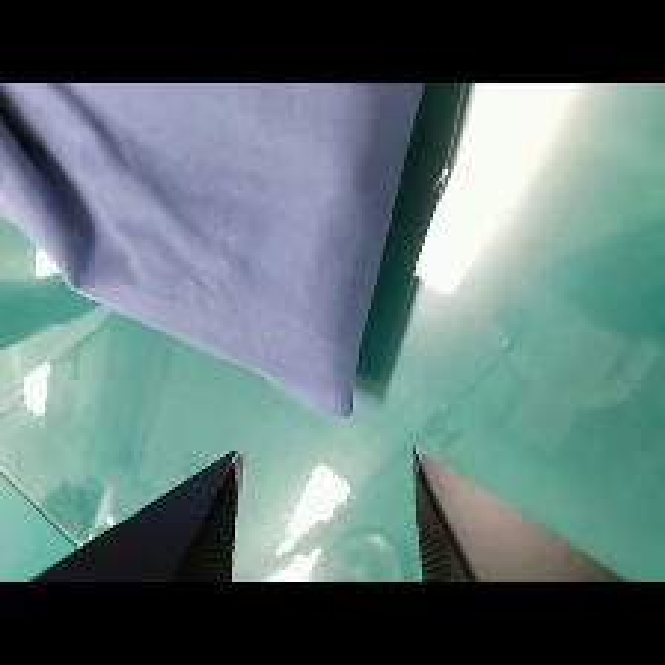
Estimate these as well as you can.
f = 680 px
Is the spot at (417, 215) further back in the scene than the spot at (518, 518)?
Yes.

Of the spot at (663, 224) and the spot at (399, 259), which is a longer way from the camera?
spot at (399, 259)

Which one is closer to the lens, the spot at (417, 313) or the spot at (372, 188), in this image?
spot at (372, 188)

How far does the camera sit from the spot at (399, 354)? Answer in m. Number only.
0.255

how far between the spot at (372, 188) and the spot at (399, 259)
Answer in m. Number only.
0.037

